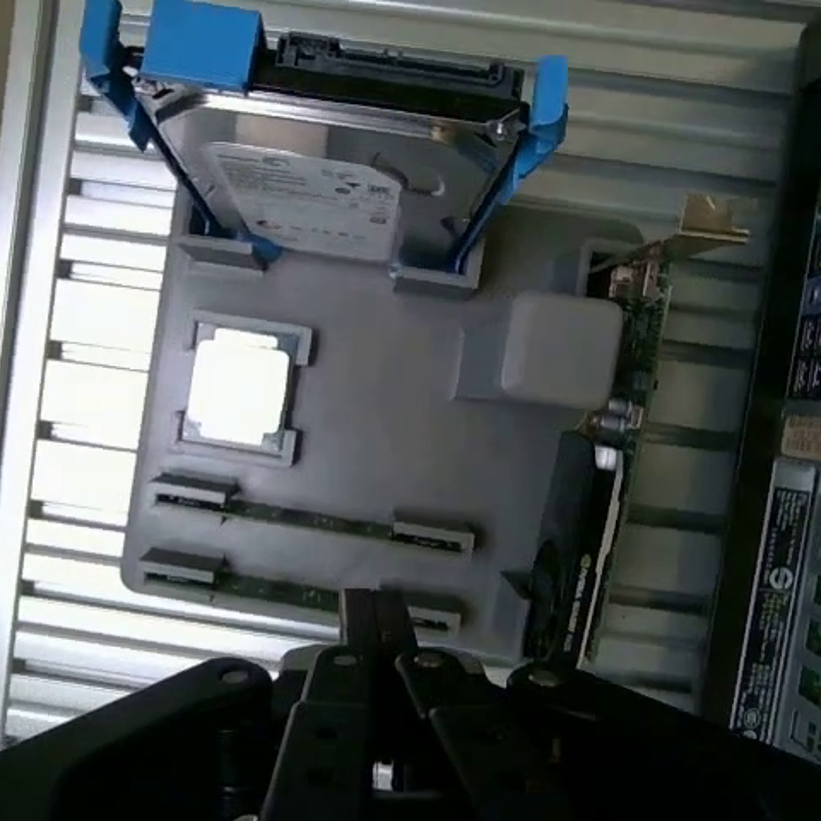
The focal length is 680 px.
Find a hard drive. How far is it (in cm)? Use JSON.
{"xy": [330, 149], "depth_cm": 18.2}
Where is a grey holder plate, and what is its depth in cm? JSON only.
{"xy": [387, 443], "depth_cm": 31.2}
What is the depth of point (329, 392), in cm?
31.3
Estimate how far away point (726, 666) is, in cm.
30.3
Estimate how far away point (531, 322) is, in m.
0.172
